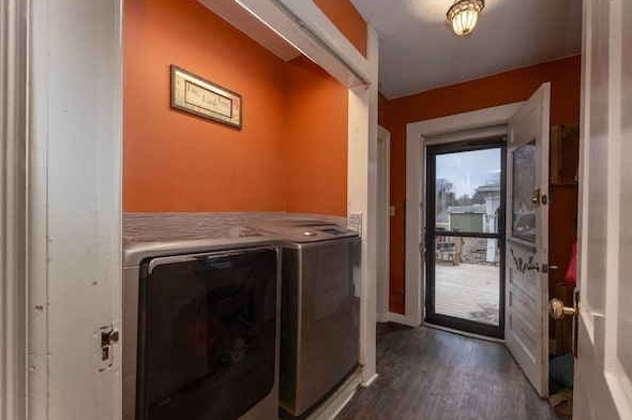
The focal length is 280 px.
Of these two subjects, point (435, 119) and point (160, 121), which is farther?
point (435, 119)

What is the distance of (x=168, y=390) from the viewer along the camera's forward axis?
2.84 feet

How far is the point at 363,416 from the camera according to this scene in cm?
167

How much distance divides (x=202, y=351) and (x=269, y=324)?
0.36 meters

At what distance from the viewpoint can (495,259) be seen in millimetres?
2926

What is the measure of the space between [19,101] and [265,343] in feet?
3.81

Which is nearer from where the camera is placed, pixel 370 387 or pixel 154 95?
pixel 154 95

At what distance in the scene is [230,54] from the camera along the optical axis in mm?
1962

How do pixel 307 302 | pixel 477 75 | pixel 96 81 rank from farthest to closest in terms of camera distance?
pixel 477 75 → pixel 307 302 → pixel 96 81

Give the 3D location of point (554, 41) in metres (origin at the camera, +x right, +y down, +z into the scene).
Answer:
(1.82, -1.29, 2.20)

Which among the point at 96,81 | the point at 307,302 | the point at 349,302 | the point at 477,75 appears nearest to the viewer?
the point at 96,81

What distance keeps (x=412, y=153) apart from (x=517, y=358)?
2.07 meters

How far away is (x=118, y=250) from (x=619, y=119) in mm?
959

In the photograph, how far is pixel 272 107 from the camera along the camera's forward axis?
2333mm

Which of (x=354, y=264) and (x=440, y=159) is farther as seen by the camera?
(x=440, y=159)

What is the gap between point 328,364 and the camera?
5.27 ft

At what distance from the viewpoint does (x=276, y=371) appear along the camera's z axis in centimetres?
133

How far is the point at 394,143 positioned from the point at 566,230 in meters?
1.74

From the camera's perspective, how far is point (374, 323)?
2049mm

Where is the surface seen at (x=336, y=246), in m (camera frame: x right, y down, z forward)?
(0.12, 0.23, 1.67)

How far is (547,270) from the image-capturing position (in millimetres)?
1861

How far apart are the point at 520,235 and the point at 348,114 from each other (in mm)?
1715

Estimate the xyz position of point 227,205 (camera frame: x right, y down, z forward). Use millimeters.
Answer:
(-634, -32, 1945)
